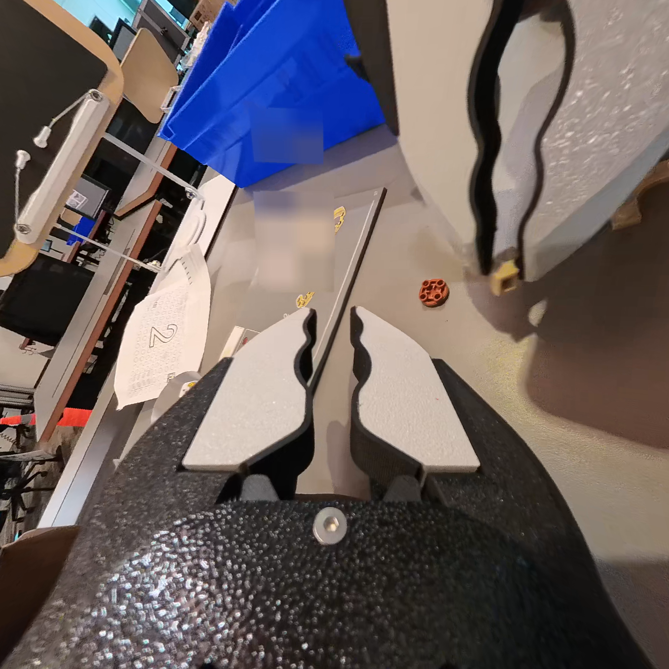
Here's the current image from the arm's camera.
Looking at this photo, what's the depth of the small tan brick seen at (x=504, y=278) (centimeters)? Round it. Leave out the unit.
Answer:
10
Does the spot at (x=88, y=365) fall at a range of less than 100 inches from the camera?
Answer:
Yep.
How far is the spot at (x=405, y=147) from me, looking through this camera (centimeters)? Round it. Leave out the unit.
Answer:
9
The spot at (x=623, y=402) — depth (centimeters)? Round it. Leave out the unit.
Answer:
10
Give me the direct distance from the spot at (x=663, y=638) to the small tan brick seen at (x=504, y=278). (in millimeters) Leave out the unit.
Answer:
110
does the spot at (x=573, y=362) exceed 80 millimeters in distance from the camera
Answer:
Yep.
